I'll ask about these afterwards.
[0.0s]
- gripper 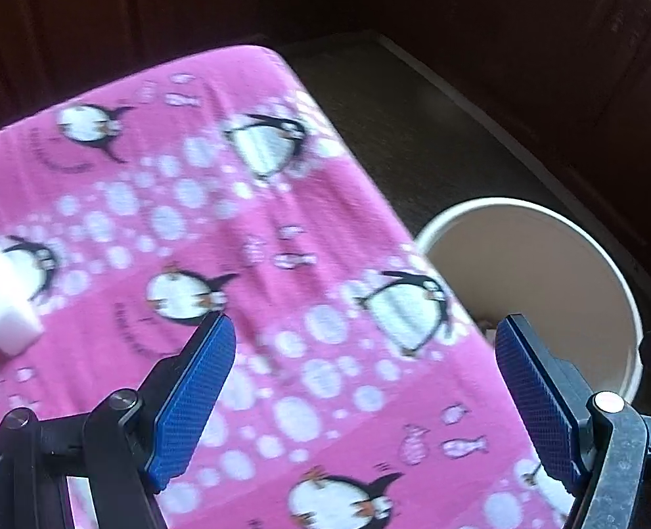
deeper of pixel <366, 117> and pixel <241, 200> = pixel <366, 117>
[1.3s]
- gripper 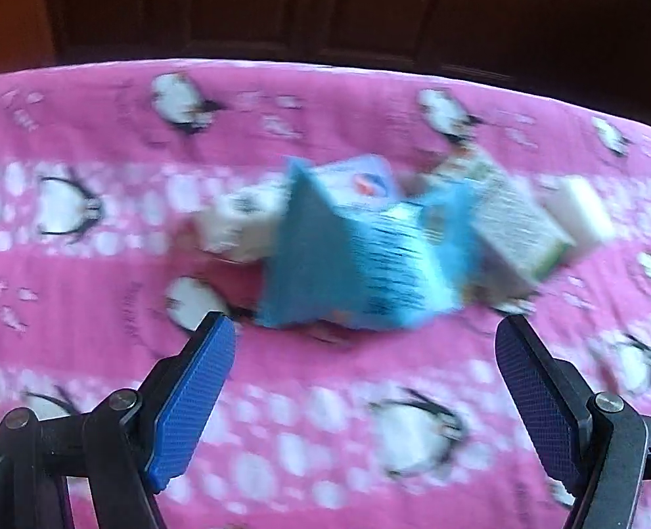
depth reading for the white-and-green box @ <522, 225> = 245 mm
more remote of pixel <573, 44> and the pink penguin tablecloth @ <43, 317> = pixel <573, 44>
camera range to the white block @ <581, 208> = 252 mm
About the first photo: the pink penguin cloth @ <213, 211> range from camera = 247 mm
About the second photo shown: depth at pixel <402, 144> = 277 mm
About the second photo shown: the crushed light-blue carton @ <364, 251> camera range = 194 mm
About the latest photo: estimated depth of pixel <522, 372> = 94 mm
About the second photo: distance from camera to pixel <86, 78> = 229 mm
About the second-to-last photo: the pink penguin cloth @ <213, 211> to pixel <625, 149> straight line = 978 mm
